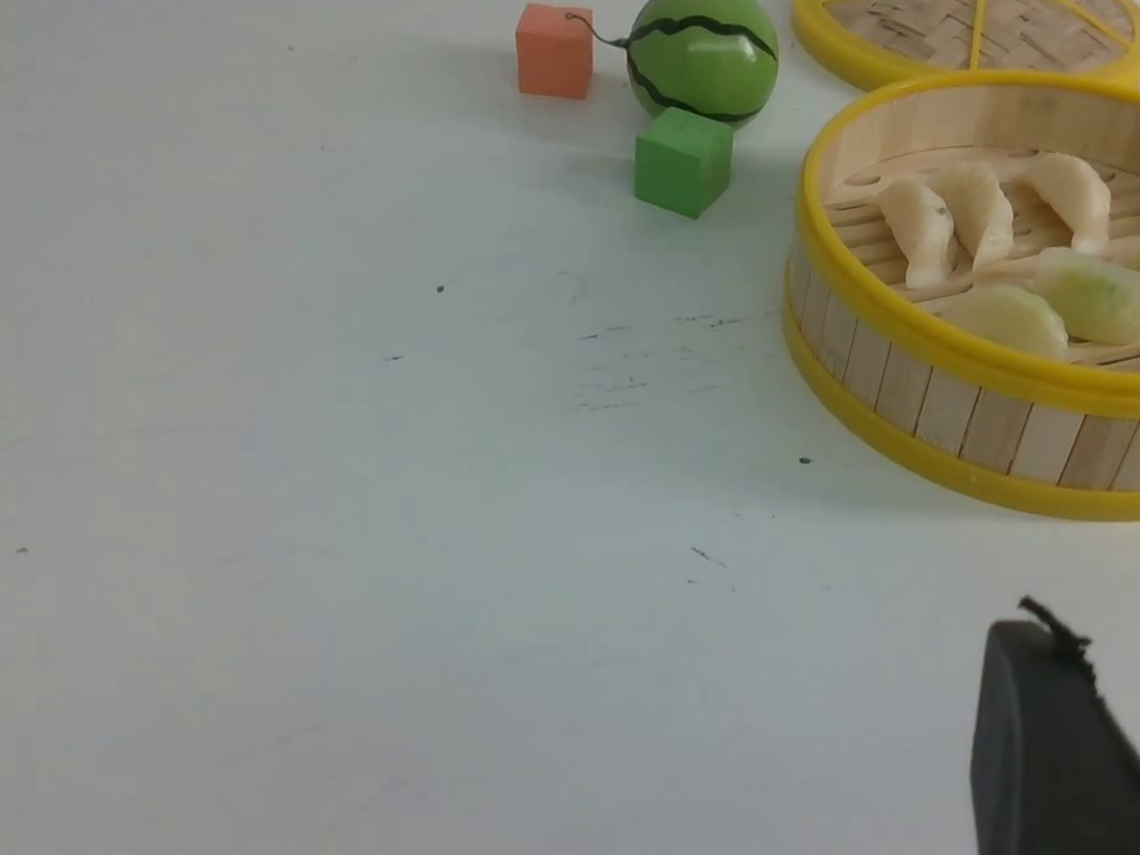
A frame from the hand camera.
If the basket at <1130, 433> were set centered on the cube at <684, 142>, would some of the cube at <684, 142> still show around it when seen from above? no
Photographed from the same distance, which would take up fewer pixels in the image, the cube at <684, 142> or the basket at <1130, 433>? the cube
